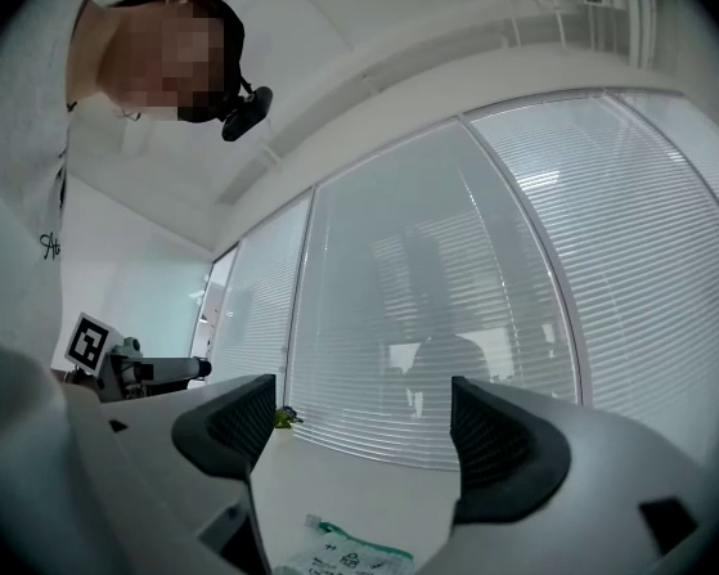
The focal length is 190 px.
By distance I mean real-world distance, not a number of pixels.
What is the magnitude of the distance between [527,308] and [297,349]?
3.029 ft

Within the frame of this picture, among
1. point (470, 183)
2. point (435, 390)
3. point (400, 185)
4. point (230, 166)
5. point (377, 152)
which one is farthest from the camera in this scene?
point (230, 166)

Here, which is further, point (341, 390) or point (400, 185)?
point (400, 185)

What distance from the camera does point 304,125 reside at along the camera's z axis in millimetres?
1789

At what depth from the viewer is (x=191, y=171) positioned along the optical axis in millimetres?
1976

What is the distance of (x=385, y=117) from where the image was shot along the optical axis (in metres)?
1.22

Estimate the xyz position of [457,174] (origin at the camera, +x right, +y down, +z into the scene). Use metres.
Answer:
(0.439, -0.504, 0.739)

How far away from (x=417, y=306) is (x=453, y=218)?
37.6 centimetres

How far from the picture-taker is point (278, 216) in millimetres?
1545

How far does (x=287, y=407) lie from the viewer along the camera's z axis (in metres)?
0.65

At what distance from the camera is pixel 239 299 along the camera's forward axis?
55.22 inches

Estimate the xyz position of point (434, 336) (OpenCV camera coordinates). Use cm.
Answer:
(23.8, 15.7, 58.9)

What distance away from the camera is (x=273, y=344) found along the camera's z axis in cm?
98.5

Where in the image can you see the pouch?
(337, 569)

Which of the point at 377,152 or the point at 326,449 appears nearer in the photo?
the point at 326,449

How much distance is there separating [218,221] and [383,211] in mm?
2977

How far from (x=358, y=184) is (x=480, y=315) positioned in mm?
979

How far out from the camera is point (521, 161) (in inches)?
22.83
